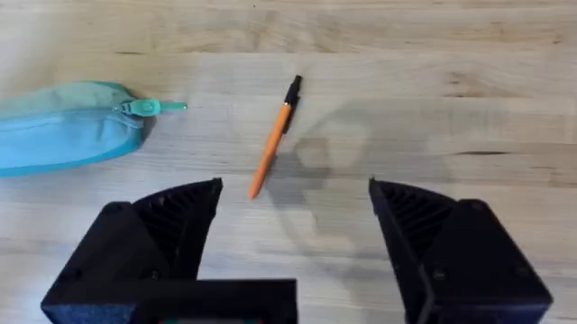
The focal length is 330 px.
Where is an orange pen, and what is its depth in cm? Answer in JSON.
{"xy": [291, 100], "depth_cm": 35.6}
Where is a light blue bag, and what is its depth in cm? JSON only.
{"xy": [73, 125], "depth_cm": 31.5}
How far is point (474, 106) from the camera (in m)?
0.344
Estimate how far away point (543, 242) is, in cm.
34.5
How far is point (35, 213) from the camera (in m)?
0.407
